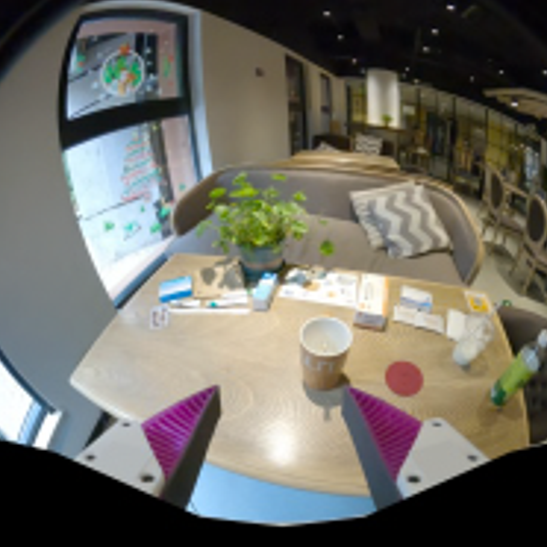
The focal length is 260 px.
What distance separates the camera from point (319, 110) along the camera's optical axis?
422.2 centimetres

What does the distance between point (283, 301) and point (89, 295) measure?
91.4 cm

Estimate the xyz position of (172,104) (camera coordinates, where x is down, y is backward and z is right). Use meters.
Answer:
(-1.210, -1.407, -0.724)

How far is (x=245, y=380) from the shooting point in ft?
1.626

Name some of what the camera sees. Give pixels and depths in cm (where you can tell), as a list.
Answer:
- red coaster [404,377]: 46.0 cm
- tabletop [219,363]: 53.6 cm
- pale cup [324,348]

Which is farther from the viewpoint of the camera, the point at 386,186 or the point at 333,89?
the point at 333,89

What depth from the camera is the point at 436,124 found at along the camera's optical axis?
4.237m

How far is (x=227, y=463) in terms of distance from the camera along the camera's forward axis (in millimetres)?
349

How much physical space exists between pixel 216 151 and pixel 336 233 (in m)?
1.224

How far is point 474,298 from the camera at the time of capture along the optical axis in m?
0.643

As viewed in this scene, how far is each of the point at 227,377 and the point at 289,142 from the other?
358.7cm

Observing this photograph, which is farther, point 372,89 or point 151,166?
point 372,89

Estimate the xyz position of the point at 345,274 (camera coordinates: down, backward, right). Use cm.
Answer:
(0.3, -77.2, 22.1)

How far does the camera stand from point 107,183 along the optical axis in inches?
44.70

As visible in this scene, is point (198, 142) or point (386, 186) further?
point (198, 142)

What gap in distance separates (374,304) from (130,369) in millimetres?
616

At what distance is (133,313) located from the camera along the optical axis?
69.2 cm

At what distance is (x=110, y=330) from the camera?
2.078 feet
